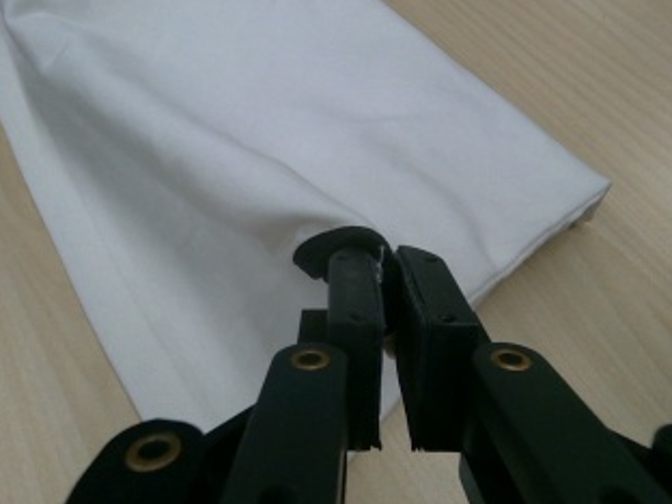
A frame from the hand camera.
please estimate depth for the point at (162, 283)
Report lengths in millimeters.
182mm

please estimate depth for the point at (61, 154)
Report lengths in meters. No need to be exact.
0.21m

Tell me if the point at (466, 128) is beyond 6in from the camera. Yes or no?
Yes

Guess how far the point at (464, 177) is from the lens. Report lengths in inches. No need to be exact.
8in

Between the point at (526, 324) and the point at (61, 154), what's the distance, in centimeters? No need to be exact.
21cm

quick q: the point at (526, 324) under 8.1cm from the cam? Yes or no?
No

